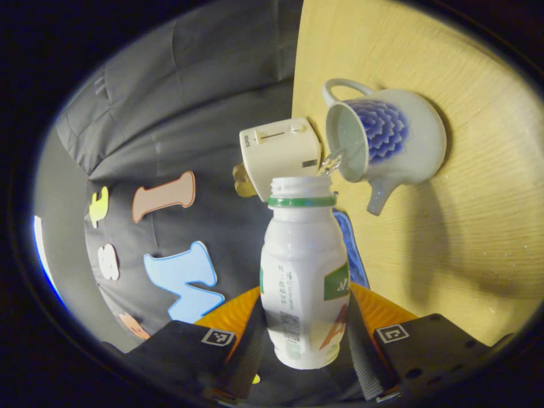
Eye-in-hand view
Do you think the spot at 425,219 or the spot at 161,259 is closer to the camera? Answer in a sentence.

The spot at 425,219 is in front.

Do you think the spot at 298,199 or the spot at 225,103 is closer to the camera? Answer in a sentence.

The spot at 298,199 is in front.

Do you think the spot at 355,287 or the spot at 211,92 is closer to the camera? Answer in a sentence.

The spot at 355,287 is in front.

